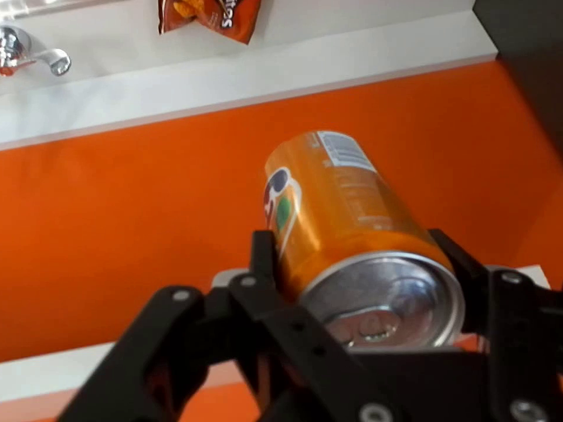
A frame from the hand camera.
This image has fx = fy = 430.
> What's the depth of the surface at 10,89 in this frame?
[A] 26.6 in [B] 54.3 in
A
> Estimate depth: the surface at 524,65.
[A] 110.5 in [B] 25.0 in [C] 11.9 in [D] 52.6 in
B
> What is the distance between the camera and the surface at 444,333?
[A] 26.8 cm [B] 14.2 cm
B
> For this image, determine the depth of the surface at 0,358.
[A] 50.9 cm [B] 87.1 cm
A
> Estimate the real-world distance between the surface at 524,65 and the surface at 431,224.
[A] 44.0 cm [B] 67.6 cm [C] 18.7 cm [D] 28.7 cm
D
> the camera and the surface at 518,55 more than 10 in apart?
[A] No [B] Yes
B
